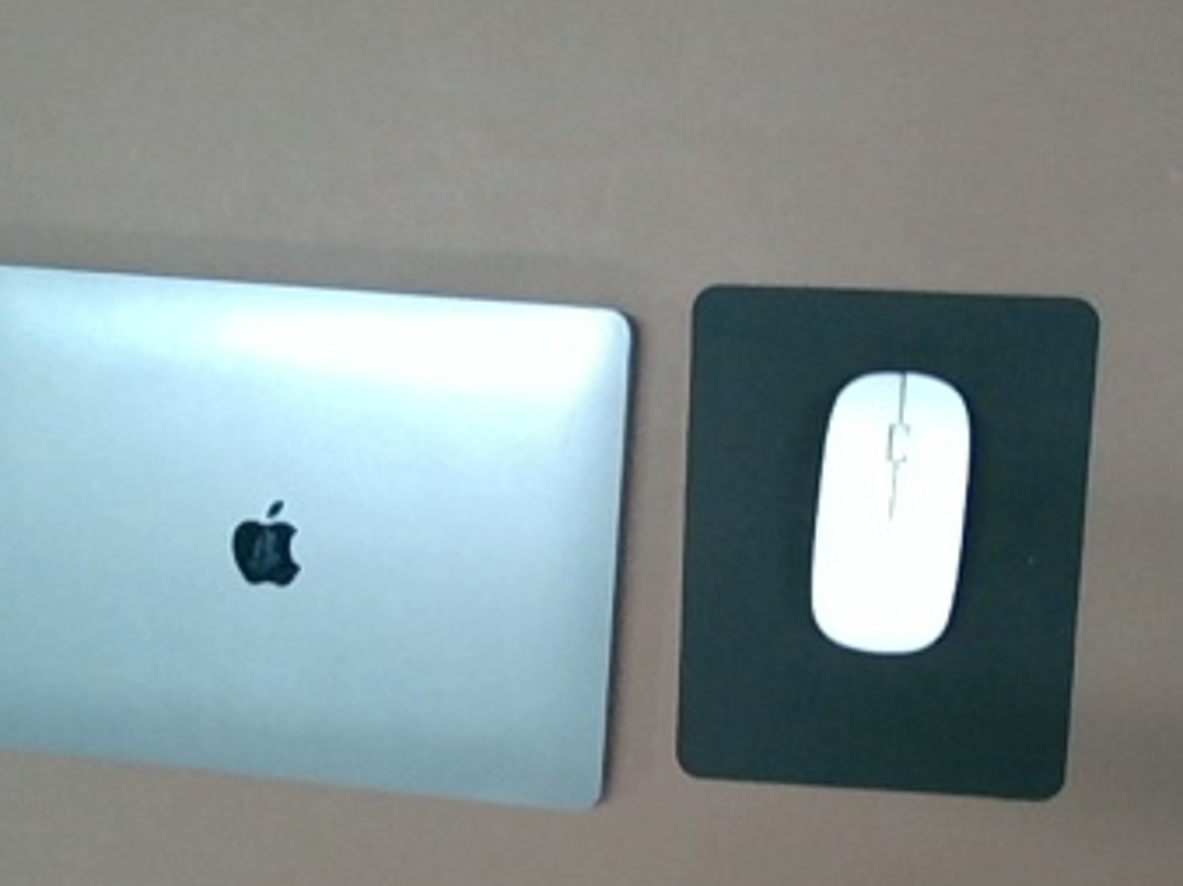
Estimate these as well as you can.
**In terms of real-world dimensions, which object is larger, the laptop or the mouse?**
The laptop.

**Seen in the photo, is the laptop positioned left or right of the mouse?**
Left.

